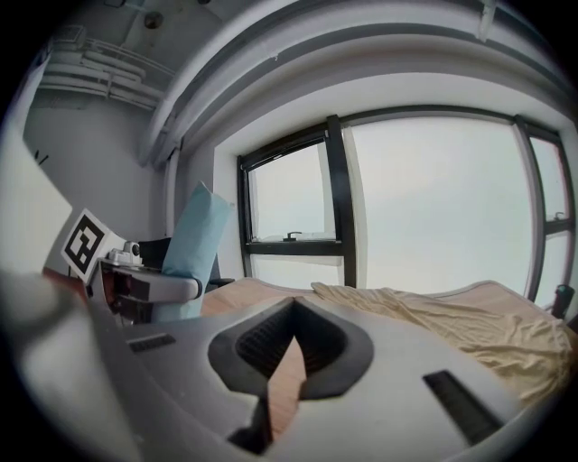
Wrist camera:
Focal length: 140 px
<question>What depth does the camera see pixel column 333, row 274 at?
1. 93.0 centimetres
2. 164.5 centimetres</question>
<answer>1. 93.0 centimetres</answer>
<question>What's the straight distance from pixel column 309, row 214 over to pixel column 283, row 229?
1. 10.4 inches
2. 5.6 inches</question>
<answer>1. 10.4 inches</answer>
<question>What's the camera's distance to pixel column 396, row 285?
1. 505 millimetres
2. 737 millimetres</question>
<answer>2. 737 millimetres</answer>
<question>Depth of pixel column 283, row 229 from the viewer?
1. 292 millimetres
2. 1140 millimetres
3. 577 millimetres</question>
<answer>2. 1140 millimetres</answer>
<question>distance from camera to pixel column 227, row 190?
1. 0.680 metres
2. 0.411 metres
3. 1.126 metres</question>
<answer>3. 1.126 metres</answer>
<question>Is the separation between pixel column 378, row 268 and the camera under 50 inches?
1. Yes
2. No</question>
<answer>1. Yes</answer>
